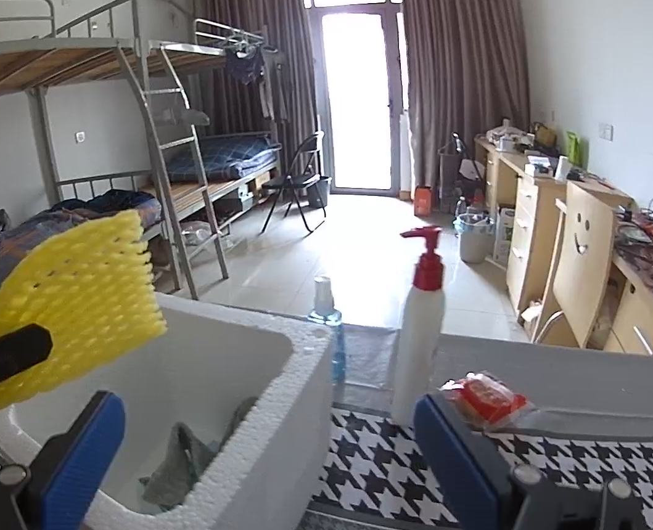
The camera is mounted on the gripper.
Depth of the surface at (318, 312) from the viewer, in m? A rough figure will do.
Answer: 0.38 meters
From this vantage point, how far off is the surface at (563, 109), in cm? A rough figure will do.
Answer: 214 centimeters
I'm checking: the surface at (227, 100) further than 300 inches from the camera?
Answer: nope
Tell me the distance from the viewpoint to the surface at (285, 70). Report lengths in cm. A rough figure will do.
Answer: 331 centimeters
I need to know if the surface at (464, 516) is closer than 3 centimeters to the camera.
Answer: nope
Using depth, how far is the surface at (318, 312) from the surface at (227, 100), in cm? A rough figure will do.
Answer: 379 centimeters
